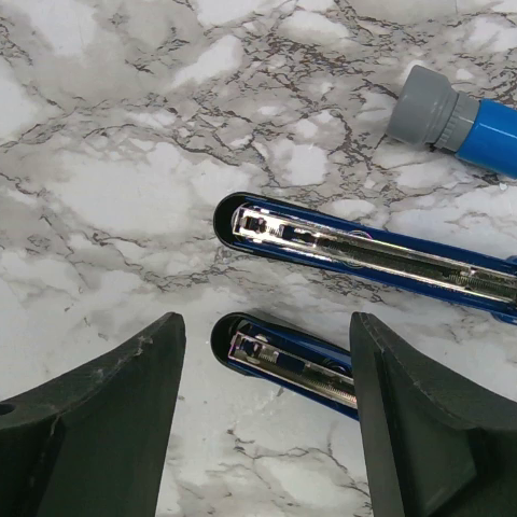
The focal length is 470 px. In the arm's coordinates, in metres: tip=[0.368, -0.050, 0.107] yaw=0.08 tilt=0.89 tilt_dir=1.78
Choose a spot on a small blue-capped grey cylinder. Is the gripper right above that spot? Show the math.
Small blue-capped grey cylinder: pixel (494, 137)
Spot straight below the gripper: (302, 301)
Error right in the picture ≈ 0.086 m
Error up in the picture ≈ 0.073 m
Picture right, in the arm's axes = (cos(yaw), sin(yaw)) = (cos(0.08), sin(0.08)) = (0.997, 0.080)
Picture up, in the arm's axes = (-sin(yaw), cos(yaw)) = (-0.080, 0.997)
Move = error right * picture right + error up * picture up = 0.086 * (0.997, 0.080) + 0.073 * (-0.080, 0.997) = (0.080, 0.080) m
New position = tip + move = (0.368, -0.050) + (0.080, 0.080) = (0.448, 0.030) m
Distance to move = sqrt(0.080^2 + 0.080^2) = 0.113 m
Lined up (within 0.02 m)? 0.113 >= 0.02, so no
